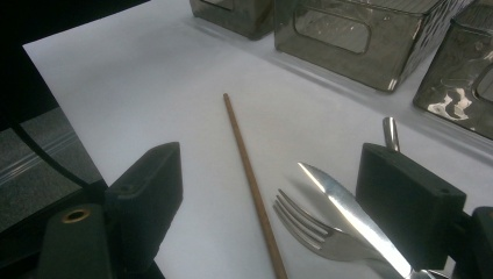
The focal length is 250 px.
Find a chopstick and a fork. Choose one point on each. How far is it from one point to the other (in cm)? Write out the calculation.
Chopstick: pixel (276, 258), depth ≈ 15.7 cm
Fork: pixel (326, 241), depth ≈ 16.2 cm
Offset in the image plane ≈ 3.4 cm
Depth offset = 16.2 − 15.7 = 0.5 cm
Total distance = √(offset in the image plane² + depth offset²) = √(3.4² + 0.5²) = 3.4 cm
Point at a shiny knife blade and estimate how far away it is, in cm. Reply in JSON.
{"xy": [341, 198], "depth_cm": 17.6}
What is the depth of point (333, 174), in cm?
19.4
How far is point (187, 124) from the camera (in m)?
0.246
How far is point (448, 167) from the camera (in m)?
0.187
